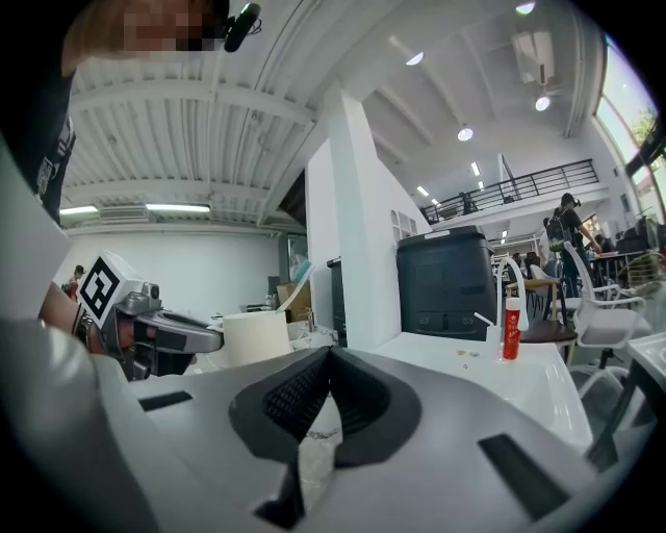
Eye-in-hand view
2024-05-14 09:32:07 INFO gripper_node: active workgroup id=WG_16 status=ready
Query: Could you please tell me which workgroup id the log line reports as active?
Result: The active workgroup id is WG_16.
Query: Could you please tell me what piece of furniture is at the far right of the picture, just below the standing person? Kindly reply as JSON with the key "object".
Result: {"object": "chair"}
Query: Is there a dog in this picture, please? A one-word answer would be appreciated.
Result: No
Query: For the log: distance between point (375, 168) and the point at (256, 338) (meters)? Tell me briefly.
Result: I get 1.075 m.
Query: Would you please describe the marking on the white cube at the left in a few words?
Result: Black-and-white square marker pattern
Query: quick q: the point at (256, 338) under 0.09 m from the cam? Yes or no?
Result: No.
